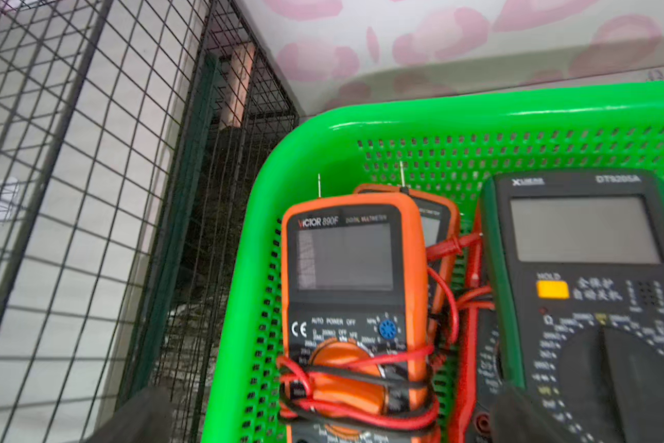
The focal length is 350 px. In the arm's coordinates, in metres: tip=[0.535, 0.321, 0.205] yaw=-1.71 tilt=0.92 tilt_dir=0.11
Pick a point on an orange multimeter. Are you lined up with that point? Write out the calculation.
Orange multimeter: pixel (358, 401)
Where the gripper would land if lowered straight down: (381, 395)
Gap right in the picture ≈ -0.012 m
Gap up in the picture ≈ -0.003 m
Picture right, in the arm's axes = (cos(yaw), sin(yaw)) = (cos(-1.71), sin(-1.71)) = (-0.139, -0.990)
Picture up, in the arm's axes = (-sin(yaw), cos(yaw)) = (0.990, -0.139)
Move = gap right · picture right + gap up · picture up = -0.012 · (-0.139, -0.990) + (-0.003) · (0.990, -0.139) = (-0.001, 0.012) m
Goal = tip + move = (0.535, 0.321) + (-0.001, 0.012) = (0.534, 0.333) m
Length of the move = √((-0.001)² + 0.012²) = 0.012 m
Lined up (within 0.02 m)? 0.012 < 0.02, so yes
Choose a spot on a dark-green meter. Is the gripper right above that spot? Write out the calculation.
Dark-green meter: pixel (598, 316)
Where the gripper would land if lowered straight down: (381, 395)
Gap right in the picture ≈ 0.099 m
Gap up in the picture ≈ 0.033 m
Picture right, in the arm's axes = (cos(yaw), sin(yaw)) = (cos(-1.71), sin(-1.71)) = (-0.139, -0.990)
Picture up, in the arm's axes = (-sin(yaw), cos(yaw)) = (0.990, -0.139)
Move = gap right · picture right + gap up · picture up = 0.099 · (-0.139, -0.990) + 0.033 · (0.990, -0.139) = (0.019, -0.103) m
Goal = tip + move = (0.535, 0.321) + (0.019, -0.103) = (0.554, 0.218) m
Length of the move = √(0.019² + (-0.103)²) = 0.105 m
Lined up (within 0.02 m)? 0.105 ≥ 0.02, so no
